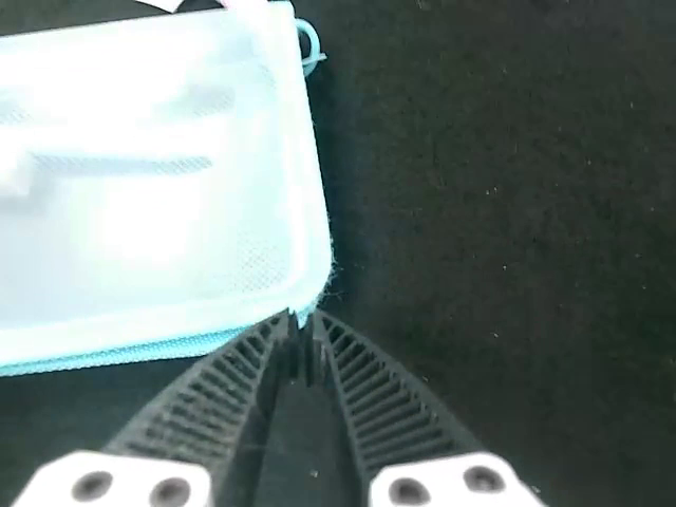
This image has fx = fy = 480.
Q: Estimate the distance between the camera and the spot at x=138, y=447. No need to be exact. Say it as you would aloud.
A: nine centimetres
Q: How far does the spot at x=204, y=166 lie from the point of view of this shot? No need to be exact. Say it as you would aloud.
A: twenty-two centimetres
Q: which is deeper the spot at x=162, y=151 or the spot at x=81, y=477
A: the spot at x=162, y=151
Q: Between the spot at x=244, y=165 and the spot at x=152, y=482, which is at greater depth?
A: the spot at x=244, y=165
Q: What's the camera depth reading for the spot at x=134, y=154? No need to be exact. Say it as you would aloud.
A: twenty-two centimetres
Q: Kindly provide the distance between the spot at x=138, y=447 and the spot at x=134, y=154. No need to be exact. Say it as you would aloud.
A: sixteen centimetres
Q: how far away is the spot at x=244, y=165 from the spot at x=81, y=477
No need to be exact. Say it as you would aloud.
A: sixteen centimetres
